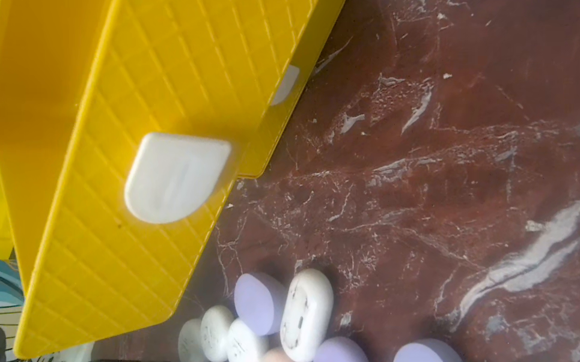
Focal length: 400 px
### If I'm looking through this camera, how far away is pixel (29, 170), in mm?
253 millimetres

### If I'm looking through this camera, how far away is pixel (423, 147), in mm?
271 millimetres

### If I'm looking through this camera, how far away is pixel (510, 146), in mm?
228 millimetres

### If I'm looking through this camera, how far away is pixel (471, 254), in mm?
242 millimetres

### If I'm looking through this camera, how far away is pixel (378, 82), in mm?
303 millimetres

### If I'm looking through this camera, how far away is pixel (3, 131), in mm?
266 millimetres

